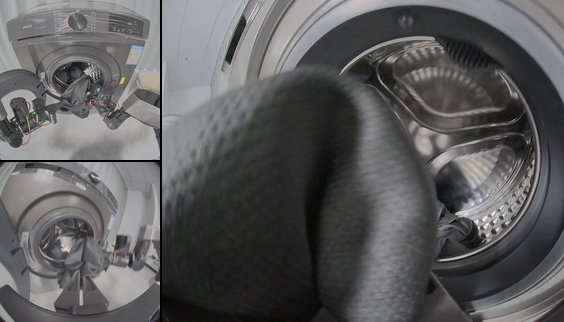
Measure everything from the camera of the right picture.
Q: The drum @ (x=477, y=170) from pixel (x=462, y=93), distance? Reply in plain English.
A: Measured point to point, the drum @ (x=477, y=170) and pixel (x=462, y=93) are 19.7 centimetres apart.
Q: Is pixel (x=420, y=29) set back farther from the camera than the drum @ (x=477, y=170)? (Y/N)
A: N.
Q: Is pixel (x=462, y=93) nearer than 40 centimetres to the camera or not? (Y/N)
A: Y.
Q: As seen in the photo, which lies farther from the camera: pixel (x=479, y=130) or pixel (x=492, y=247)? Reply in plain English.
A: In this photo, of pixel (x=479, y=130) and pixel (x=492, y=247), the more distant one is pixel (x=479, y=130).
